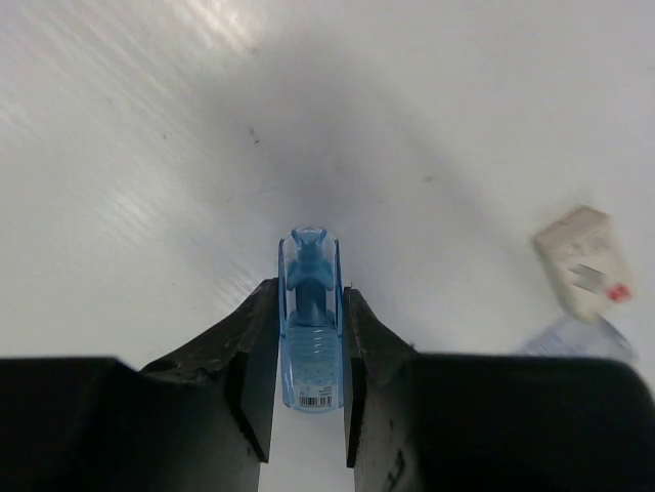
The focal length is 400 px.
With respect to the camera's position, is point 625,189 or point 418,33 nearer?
point 418,33

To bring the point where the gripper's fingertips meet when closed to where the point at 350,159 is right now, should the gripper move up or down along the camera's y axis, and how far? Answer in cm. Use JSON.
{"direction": "up", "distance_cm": 5.4}

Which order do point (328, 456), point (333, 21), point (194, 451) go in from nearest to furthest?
1. point (194, 451)
2. point (333, 21)
3. point (328, 456)

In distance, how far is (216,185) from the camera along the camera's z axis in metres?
0.164

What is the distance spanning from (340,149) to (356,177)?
0.014 meters

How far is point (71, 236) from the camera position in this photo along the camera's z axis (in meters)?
0.163

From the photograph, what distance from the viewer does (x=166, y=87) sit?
5.80 inches

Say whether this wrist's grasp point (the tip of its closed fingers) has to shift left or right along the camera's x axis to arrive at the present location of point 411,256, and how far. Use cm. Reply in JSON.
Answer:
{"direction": "right", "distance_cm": 4.6}

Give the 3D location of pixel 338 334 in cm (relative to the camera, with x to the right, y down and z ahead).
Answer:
(0.4, 3.1, 14.7)

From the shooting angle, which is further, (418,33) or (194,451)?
(418,33)

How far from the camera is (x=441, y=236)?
0.615ft

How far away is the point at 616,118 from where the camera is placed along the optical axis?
17.8 centimetres

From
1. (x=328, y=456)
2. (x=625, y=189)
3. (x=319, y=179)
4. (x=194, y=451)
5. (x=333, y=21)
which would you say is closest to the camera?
(x=194, y=451)

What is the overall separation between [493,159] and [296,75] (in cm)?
9.3

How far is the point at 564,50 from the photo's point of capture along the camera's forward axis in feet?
0.536

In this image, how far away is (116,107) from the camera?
0.484 feet

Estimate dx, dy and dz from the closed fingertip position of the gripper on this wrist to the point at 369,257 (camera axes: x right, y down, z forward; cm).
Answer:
(2.6, -1.3, 3.7)

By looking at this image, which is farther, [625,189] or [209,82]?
[625,189]

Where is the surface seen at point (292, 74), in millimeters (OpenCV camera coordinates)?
(-13, -67, 152)

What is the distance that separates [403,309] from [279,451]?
0.109 metres

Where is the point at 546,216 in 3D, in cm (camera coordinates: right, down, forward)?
(10.5, -1.6, 19.2)

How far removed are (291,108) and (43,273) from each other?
0.407ft

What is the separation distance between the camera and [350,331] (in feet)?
0.322

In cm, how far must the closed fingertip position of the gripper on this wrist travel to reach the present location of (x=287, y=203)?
4.4

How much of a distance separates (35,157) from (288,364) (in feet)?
0.402

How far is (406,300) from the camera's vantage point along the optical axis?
19.8 cm

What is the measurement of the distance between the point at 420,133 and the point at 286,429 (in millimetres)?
168
